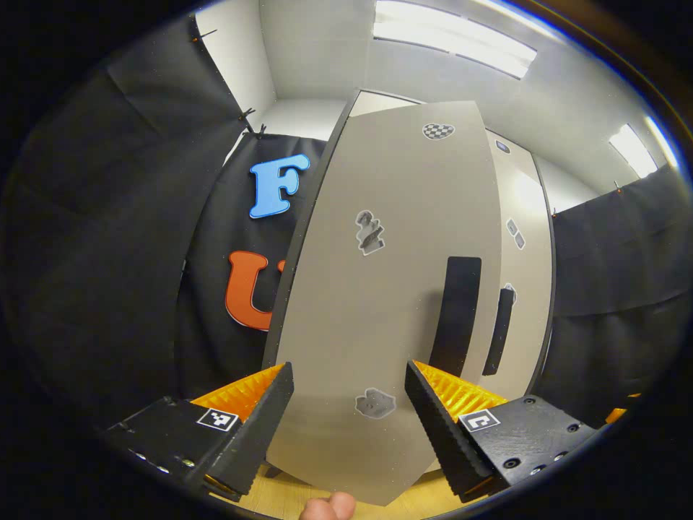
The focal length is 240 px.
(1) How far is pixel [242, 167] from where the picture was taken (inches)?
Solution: 35 inches
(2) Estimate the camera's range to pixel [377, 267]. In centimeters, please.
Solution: 26 centimeters
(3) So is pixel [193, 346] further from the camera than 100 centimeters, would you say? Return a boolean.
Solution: false
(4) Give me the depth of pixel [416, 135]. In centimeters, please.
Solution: 29 centimeters
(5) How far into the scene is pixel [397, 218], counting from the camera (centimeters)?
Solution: 26 centimeters
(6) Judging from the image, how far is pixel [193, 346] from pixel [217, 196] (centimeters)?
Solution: 65 centimeters
